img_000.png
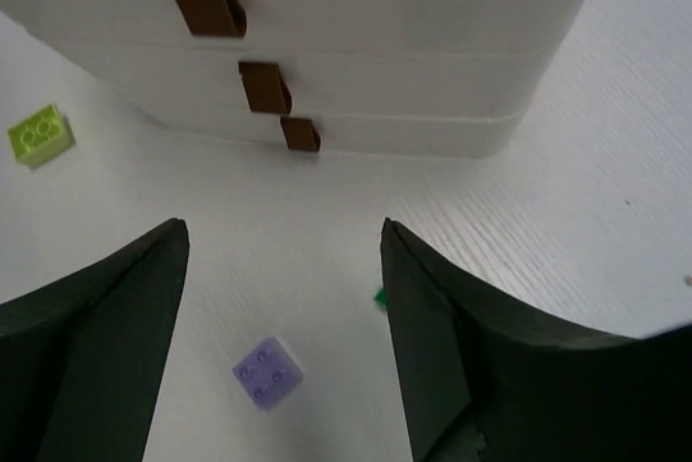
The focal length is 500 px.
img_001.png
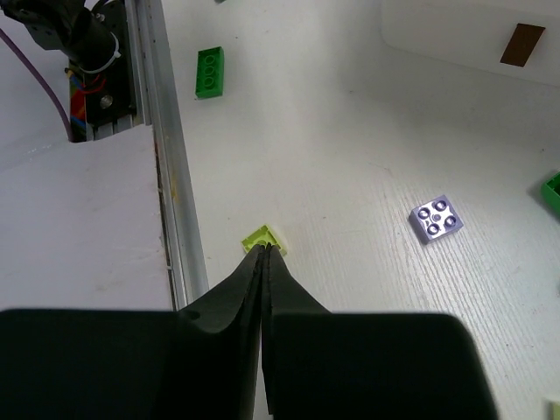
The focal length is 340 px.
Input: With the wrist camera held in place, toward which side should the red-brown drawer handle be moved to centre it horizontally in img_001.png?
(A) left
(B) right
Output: (A) left
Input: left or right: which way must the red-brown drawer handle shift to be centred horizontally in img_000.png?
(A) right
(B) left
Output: (A) right
